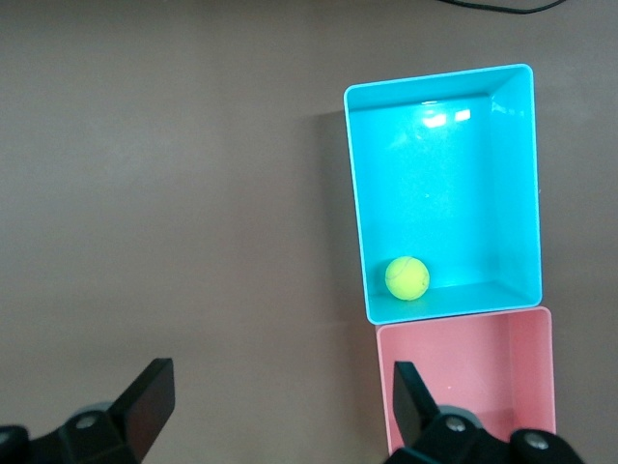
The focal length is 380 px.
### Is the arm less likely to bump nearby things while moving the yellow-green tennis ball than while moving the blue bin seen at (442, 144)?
yes

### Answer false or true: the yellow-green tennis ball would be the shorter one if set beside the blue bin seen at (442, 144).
true

